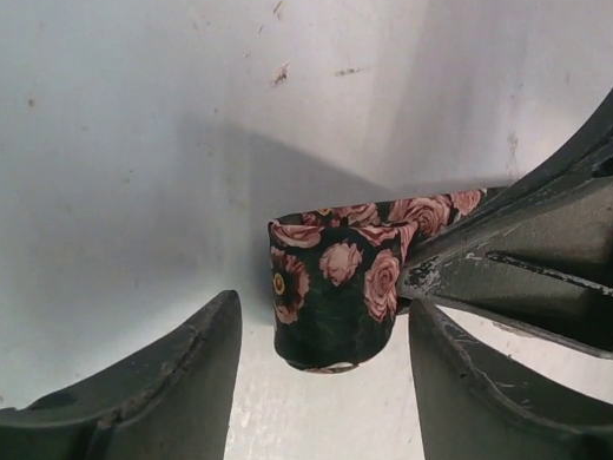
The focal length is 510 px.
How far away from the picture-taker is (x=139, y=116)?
5.53 inches

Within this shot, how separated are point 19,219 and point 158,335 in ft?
0.162

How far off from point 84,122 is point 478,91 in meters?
0.180

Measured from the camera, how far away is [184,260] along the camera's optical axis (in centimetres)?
15.3

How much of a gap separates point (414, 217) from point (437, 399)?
0.387 feet

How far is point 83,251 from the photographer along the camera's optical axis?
0.135 m

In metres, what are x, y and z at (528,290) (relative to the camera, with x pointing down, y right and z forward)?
(0.022, 0.079, 0.175)

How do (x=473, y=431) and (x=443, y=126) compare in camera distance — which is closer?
(x=473, y=431)

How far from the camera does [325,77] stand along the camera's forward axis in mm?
180

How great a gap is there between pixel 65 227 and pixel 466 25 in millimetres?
188

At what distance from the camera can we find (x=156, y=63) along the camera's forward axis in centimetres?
14.2

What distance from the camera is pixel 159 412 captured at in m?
0.077

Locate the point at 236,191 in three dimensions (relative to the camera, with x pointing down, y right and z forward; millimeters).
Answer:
(-12, -22, 162)

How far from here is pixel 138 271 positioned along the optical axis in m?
0.145

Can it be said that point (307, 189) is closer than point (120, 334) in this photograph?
No

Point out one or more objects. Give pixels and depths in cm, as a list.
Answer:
- small roll (335, 294): 14.0 cm

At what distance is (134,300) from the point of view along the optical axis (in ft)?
0.476

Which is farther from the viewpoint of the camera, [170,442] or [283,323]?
[283,323]
